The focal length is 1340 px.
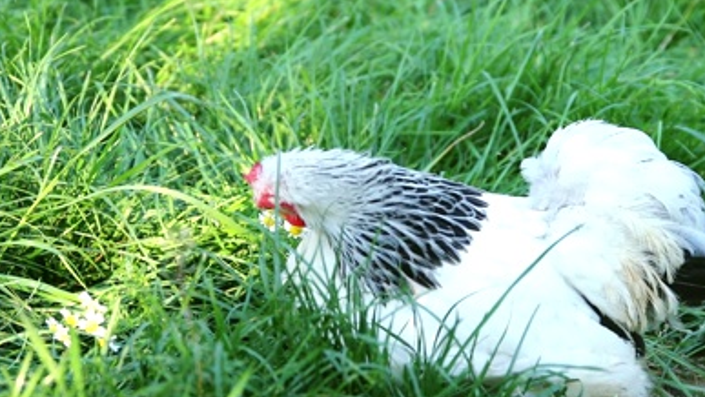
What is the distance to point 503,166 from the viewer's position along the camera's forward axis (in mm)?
4522

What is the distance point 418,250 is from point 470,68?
1214mm

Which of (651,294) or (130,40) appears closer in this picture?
(651,294)

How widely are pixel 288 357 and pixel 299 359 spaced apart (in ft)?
0.09

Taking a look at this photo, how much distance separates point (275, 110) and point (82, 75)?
2.23ft

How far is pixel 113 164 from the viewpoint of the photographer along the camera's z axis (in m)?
4.26

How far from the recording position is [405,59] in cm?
485

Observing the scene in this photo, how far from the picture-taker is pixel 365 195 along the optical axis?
12.0ft

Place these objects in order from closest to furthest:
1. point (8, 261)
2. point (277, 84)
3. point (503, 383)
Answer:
point (503, 383)
point (8, 261)
point (277, 84)

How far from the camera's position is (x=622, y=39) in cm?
502

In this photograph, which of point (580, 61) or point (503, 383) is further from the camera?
point (580, 61)

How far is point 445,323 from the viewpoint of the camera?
339 cm

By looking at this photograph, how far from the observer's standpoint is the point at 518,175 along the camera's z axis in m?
4.52

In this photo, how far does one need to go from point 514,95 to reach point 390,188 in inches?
43.9

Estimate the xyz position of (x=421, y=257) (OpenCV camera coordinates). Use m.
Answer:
(0.19, 0.16, 3.62)

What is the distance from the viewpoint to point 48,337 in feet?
12.1

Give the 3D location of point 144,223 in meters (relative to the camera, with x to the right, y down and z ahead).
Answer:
(-0.62, 0.07, 4.03)

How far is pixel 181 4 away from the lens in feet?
17.5

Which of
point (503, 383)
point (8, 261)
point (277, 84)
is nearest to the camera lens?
point (503, 383)

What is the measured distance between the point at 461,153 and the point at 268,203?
1.13 metres

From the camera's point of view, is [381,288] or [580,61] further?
[580,61]

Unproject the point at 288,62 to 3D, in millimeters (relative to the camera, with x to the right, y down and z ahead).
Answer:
(-225, -480, 4778)

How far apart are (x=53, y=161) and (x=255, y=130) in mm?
754
